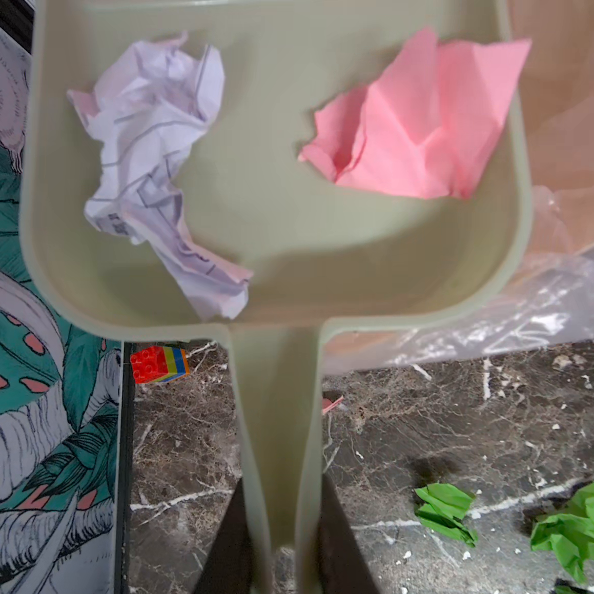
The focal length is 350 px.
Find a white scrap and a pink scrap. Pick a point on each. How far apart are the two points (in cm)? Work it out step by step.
White scrap: pixel (153, 152), depth ≈ 10.4 cm
Pink scrap: pixel (414, 120), depth ≈ 9.9 cm
Offset across the image ≈ 7.7 cm
Depth offset = 10.4 - 9.9 = 0.5 cm
Distance = √(offset across the image² + depth offset²) = √(7.7² + 0.5²) = 7.7 cm
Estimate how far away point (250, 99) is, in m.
0.111
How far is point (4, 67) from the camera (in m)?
0.398
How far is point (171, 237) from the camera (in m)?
0.102
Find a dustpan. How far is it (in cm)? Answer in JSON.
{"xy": [281, 238], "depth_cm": 10.6}
